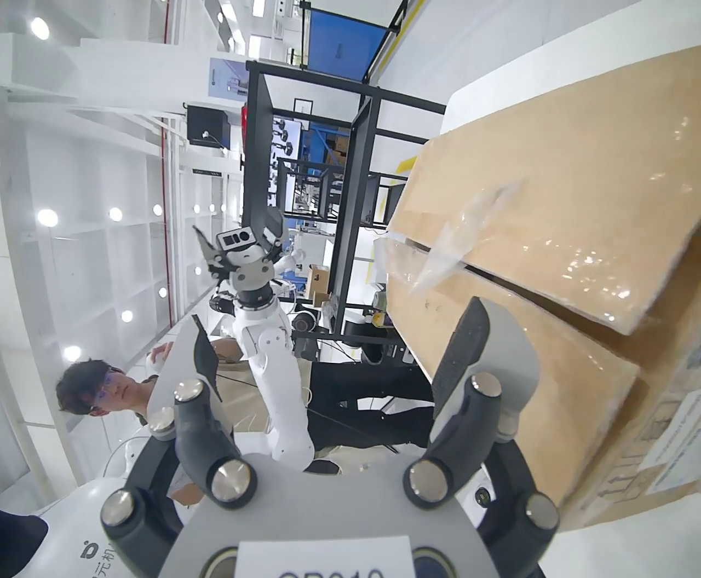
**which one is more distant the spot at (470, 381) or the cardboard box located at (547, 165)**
Of the pair the spot at (470, 381) and the cardboard box located at (547, 165), the one farther out is the cardboard box located at (547, 165).

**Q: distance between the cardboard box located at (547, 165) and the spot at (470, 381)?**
The distance of the cardboard box located at (547, 165) from the spot at (470, 381) is about 14.9cm.

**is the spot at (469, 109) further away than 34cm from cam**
Yes

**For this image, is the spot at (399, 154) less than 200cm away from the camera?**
No

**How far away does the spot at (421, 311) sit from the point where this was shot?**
The depth of the spot at (421, 311) is 28.5cm.

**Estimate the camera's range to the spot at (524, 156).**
Seen from the camera, the spot at (524, 156) lies at a depth of 16.5cm.

